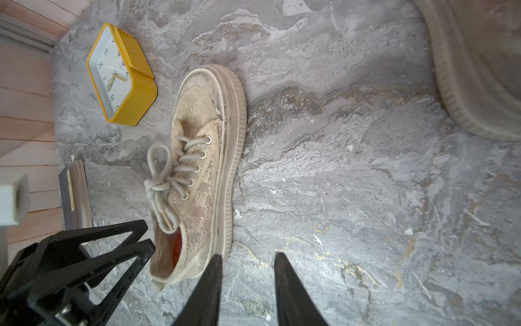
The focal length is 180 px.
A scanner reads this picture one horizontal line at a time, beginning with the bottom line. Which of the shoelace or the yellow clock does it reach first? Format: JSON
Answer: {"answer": "the shoelace"}
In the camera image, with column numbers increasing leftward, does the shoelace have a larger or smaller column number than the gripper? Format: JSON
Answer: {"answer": "larger"}
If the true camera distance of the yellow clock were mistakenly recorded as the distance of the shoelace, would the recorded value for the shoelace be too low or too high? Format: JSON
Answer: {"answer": "too high"}
